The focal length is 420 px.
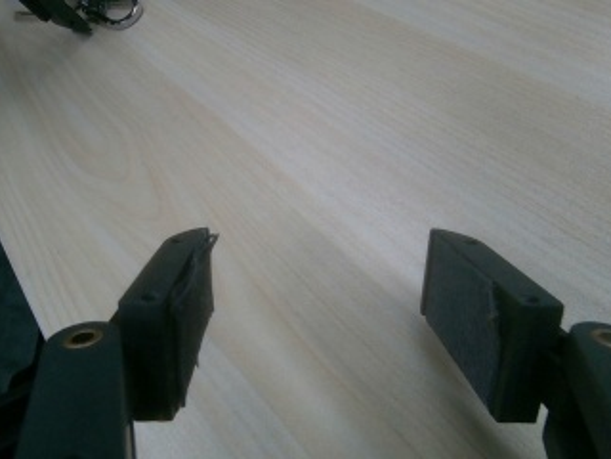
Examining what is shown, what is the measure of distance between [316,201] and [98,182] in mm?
104

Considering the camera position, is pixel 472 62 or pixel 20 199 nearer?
pixel 472 62

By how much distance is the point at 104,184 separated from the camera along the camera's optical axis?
0.182 m

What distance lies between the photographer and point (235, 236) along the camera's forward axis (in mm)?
153

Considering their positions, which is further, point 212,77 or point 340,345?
point 212,77

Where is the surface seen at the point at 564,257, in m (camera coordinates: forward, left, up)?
(0.123, -0.074, -0.008)

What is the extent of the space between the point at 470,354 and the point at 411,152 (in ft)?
0.277

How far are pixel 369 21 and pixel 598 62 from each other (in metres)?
0.086

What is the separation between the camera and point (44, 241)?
177mm

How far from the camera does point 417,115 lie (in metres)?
0.155

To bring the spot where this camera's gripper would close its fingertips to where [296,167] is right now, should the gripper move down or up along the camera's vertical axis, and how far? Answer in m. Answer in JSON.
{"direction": "up", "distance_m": 0.030}

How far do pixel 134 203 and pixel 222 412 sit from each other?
0.094 metres

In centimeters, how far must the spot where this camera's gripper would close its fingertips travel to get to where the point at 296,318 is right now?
3.1

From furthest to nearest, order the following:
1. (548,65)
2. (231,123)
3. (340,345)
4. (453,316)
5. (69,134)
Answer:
(69,134), (231,123), (548,65), (340,345), (453,316)

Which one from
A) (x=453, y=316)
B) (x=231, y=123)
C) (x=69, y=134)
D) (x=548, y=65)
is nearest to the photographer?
(x=453, y=316)

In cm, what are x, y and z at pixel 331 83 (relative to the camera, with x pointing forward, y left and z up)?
(17.2, -1.0, 6.0)

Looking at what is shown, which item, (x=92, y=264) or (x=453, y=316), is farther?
(x=92, y=264)

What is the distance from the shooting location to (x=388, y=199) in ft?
0.472

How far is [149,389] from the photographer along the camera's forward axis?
68 millimetres

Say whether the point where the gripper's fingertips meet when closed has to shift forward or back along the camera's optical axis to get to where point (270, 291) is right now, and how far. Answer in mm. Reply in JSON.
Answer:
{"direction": "forward", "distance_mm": 28}

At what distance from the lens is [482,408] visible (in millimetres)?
112

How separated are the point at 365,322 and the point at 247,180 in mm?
71

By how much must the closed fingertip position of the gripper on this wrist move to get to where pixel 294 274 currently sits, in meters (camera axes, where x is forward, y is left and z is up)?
(0.028, 0.006, -0.009)

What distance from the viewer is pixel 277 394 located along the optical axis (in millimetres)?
126

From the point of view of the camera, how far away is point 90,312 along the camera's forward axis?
155mm

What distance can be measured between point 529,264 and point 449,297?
49mm

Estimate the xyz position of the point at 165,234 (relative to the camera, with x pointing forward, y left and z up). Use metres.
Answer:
(0.161, 0.056, -0.002)
